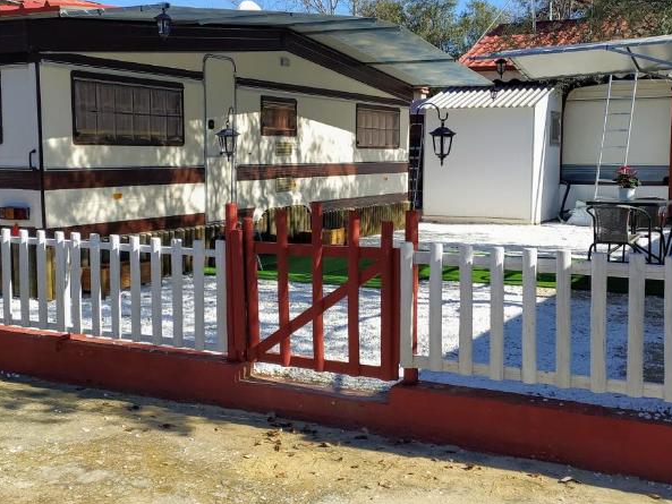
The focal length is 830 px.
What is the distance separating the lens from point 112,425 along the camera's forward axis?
4.97 meters

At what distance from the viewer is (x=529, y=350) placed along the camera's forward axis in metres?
4.28

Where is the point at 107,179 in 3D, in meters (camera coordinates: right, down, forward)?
(-2.46, -0.78, 8.92)

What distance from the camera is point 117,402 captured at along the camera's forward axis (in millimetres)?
5392

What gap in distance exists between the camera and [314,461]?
4.37 m

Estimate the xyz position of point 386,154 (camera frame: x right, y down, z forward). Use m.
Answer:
(0.96, -1.84, 15.62)

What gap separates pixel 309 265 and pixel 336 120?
12.2 feet

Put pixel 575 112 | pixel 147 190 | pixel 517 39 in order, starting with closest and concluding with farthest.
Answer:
1. pixel 147 190
2. pixel 517 39
3. pixel 575 112

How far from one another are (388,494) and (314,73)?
31.7 ft

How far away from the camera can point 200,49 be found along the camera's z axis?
979 centimetres

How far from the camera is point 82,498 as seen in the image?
3946 mm

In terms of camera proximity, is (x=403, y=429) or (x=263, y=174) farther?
(x=263, y=174)

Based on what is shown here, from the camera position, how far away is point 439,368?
180 inches

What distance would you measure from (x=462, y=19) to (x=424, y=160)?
15246 millimetres

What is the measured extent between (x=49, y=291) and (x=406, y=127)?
9666 mm

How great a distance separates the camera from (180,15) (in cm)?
770

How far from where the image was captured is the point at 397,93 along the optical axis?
1548 centimetres

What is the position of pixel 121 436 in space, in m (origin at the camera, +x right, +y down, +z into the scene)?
(-1.23, 1.06, 4.77)

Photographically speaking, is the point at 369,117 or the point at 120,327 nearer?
the point at 120,327

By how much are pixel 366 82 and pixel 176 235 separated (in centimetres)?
555

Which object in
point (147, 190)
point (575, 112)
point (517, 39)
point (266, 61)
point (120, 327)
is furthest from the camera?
point (575, 112)

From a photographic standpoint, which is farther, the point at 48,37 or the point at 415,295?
the point at 48,37

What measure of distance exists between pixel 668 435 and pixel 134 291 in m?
3.33
